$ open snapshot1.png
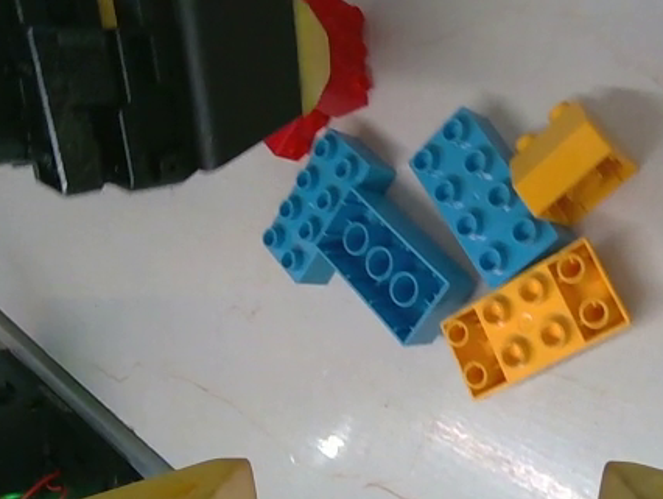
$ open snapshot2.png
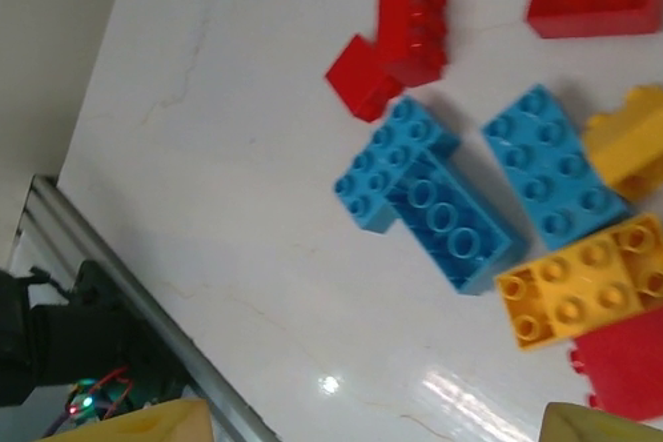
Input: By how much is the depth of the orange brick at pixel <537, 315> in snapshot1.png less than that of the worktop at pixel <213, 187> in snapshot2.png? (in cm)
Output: 17.9 cm.
